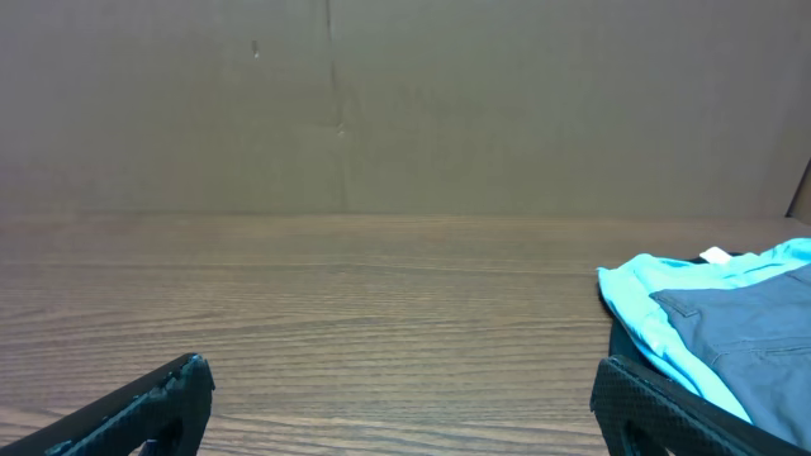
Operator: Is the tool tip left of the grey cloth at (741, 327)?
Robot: yes
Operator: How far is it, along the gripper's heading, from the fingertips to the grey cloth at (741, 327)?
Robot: 20.6 cm
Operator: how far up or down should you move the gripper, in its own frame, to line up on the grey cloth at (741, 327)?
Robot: down by 14.8 cm
